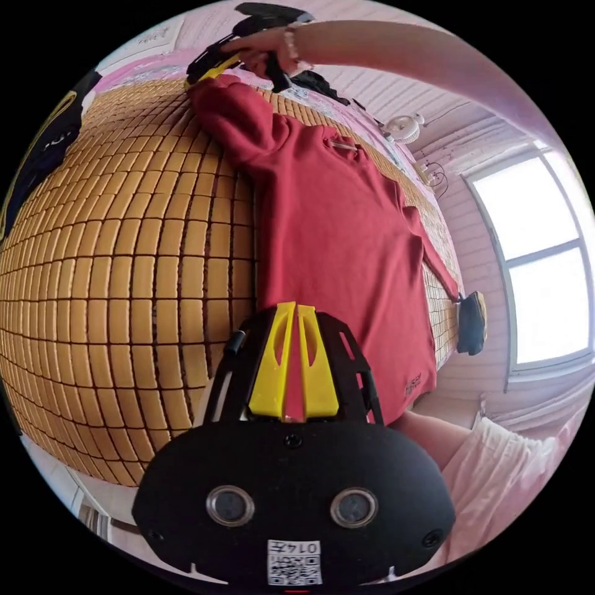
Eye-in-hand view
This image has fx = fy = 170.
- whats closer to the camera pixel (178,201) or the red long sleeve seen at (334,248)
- pixel (178,201)
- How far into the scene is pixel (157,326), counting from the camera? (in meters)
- ~0.133 meters
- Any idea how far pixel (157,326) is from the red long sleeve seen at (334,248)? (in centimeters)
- ~25.0 centimeters
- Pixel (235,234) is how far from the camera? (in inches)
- ~7.3 inches
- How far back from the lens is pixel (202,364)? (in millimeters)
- ~149 millimeters
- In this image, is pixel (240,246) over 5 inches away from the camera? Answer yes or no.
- yes
